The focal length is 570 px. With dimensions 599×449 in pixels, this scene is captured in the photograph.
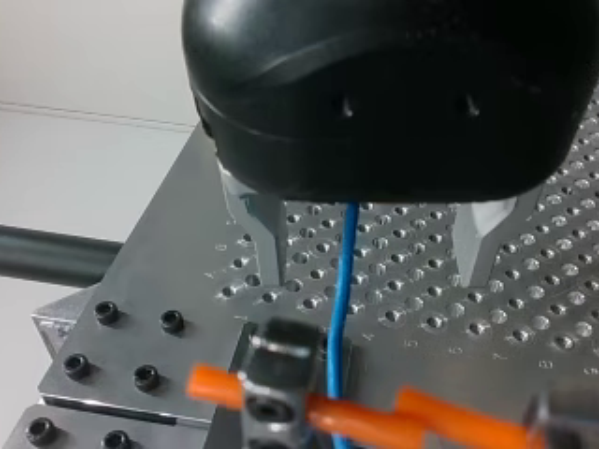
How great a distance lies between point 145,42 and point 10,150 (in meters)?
0.461

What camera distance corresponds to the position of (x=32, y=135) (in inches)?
62.77

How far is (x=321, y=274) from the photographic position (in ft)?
0.955

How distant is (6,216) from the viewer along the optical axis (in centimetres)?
135.0

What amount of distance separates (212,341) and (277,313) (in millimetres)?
33

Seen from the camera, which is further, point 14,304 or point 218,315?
point 14,304

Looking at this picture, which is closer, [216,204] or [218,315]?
[218,315]

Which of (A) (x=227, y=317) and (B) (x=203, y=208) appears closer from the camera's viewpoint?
(A) (x=227, y=317)

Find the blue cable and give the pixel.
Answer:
(339, 309)

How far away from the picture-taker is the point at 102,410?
0.763 feet

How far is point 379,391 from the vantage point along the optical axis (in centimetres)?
23.8

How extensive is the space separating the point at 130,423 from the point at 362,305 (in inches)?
4.49

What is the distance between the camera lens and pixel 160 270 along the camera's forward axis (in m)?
0.288

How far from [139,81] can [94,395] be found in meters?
1.425

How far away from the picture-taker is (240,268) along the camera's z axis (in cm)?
29.0

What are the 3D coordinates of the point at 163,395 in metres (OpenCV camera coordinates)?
(-0.055, 0.070, 0.234)

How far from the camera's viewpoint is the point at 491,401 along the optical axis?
0.235 m

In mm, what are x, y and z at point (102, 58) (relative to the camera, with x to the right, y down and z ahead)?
(-510, -429, 1520)
